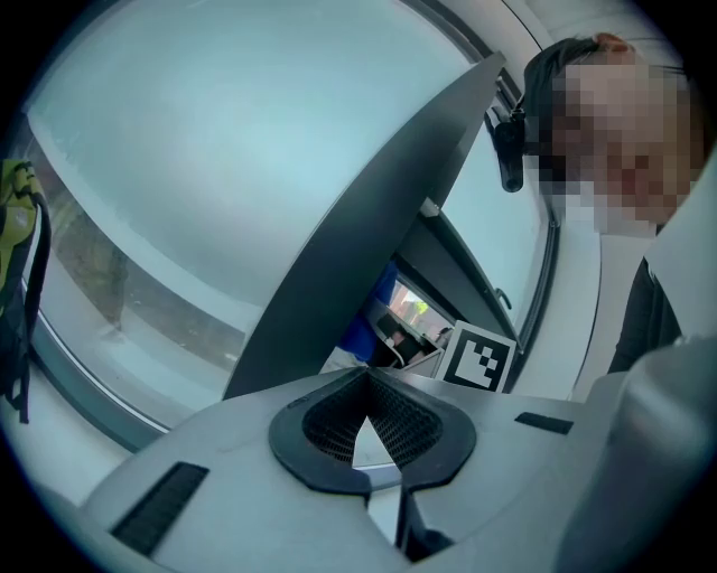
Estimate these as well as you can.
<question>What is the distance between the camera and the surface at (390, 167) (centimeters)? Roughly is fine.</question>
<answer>16 cm.</answer>
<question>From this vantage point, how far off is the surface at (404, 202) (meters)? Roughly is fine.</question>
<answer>0.17 m.</answer>
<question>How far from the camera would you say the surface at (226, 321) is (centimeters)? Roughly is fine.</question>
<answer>22 cm.</answer>
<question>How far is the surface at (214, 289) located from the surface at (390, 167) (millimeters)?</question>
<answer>283 mm.</answer>
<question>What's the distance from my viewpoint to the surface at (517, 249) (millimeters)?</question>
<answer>515 mm.</answer>
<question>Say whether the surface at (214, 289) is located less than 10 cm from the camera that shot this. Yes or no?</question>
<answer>No.</answer>
